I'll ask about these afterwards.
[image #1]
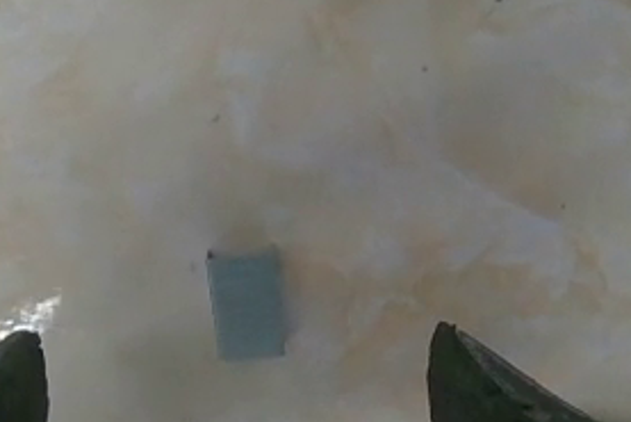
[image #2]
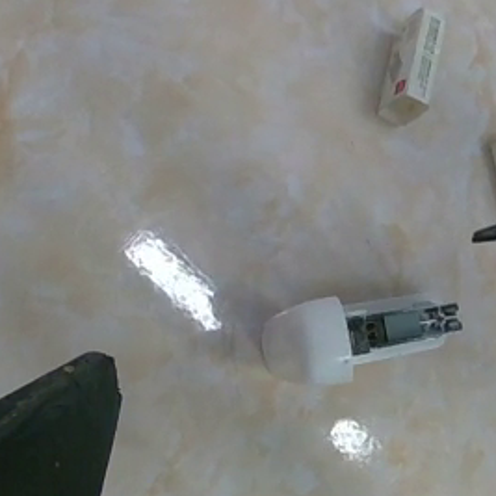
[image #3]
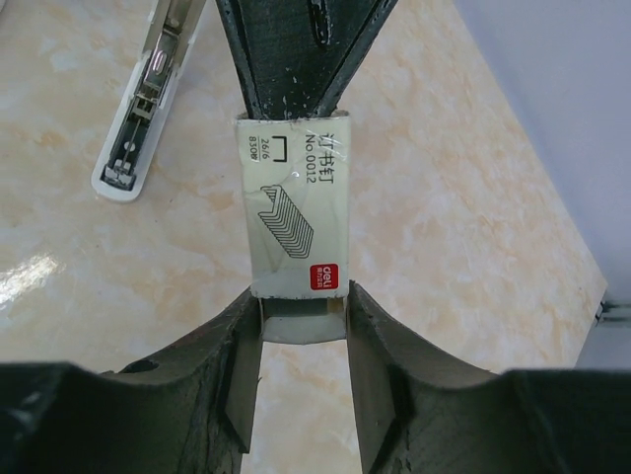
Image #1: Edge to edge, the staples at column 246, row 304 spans 15 mm.
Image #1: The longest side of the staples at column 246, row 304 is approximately 22 mm.
